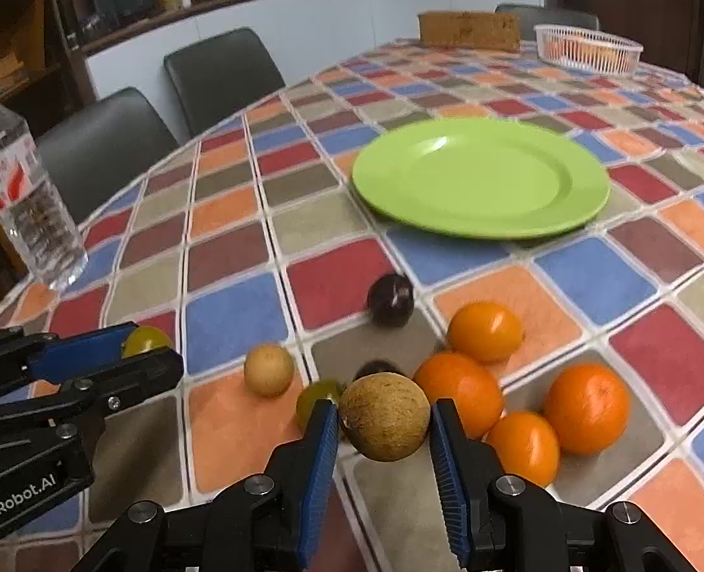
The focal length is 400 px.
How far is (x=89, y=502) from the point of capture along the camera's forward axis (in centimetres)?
16.1

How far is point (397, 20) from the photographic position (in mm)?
1756

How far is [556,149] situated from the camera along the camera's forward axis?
32.8 cm

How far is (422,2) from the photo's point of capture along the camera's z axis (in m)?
1.63

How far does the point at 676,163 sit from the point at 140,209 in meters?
0.62

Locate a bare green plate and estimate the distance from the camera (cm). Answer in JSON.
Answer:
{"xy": [481, 179], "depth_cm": 32.1}

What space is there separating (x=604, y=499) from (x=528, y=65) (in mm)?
809

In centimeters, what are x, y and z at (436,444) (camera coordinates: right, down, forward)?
(2.3, 4.3, 10.1)

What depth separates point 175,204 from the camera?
15.64 inches

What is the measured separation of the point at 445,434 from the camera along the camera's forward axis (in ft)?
0.32

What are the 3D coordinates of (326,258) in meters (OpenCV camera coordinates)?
(-0.018, -0.020, 0.277)

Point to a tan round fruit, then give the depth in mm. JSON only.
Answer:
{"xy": [384, 417], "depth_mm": 107}

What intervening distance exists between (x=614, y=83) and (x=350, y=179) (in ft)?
2.05

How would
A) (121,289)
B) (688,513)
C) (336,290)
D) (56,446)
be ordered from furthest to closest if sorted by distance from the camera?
(121,289) → (336,290) → (688,513) → (56,446)

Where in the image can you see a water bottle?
[23, 195]

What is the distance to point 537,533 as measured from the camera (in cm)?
5.6

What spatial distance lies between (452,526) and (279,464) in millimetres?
43

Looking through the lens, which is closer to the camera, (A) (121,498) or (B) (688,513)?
(B) (688,513)

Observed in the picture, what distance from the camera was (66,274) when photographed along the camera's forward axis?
321 millimetres

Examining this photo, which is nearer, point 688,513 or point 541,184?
point 688,513
